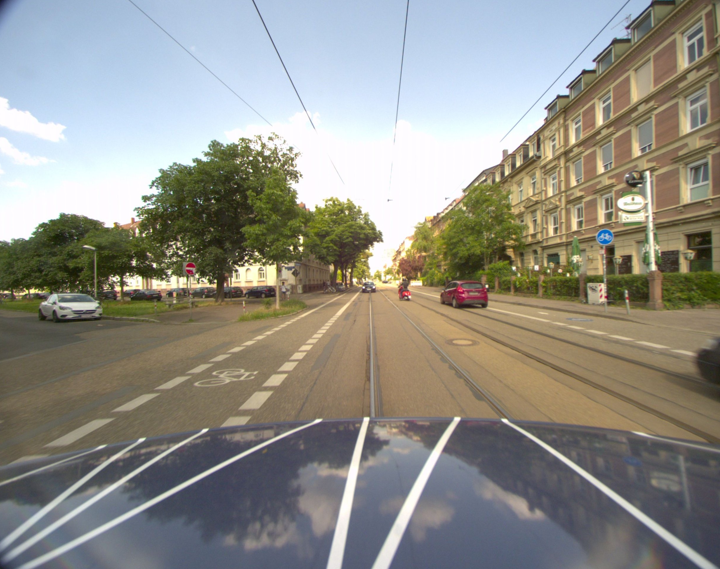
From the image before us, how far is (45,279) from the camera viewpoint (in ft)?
83.1

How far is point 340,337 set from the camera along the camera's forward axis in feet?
26.7

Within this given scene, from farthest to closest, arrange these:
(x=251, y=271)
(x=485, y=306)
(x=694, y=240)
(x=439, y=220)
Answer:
1. (x=439, y=220)
2. (x=251, y=271)
3. (x=694, y=240)
4. (x=485, y=306)

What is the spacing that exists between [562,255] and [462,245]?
27.9 feet

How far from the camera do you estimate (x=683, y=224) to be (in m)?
14.0

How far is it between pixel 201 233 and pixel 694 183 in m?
30.8

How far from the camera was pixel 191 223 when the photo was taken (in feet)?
62.5

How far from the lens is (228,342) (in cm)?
841

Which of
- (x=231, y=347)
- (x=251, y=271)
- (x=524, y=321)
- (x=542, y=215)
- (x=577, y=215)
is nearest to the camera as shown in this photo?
(x=231, y=347)

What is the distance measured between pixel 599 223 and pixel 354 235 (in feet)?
71.9

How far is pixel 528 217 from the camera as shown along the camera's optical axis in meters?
28.1

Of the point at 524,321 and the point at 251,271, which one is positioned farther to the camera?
the point at 251,271

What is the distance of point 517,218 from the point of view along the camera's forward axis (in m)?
30.2

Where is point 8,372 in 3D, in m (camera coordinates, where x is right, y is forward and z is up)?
(-8.05, 6.41, -2.01)

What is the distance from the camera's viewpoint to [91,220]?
28126 millimetres

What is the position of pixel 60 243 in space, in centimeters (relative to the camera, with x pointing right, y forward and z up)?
(-2937, 2727, 406)

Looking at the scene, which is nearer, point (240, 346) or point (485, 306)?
point (240, 346)

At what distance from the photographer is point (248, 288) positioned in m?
37.5

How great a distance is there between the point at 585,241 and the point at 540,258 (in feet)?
18.9

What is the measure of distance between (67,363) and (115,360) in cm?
110

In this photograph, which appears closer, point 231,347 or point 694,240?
point 231,347

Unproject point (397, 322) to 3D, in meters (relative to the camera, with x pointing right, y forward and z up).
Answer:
(1.42, 10.04, -1.41)

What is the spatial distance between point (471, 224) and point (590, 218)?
1087 cm
